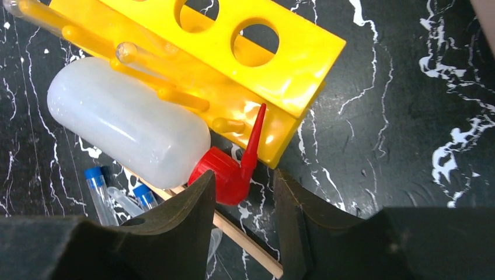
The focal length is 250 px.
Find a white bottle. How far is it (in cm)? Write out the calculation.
Position in the image: (141, 128)
Edge pixels: (58, 73), (195, 164)
Span in pixels = √((195 - 58)² + (164 - 73)²) = 164 px
Real span ≈ 10.9 cm
Depth = focal length × real span / span in pixels = 250 × 10.9 / 164 = 16.6 cm
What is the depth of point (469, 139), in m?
0.18
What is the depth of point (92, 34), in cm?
15.4
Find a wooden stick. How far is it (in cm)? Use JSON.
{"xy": [232, 231], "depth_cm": 20.0}
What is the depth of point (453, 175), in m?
0.18
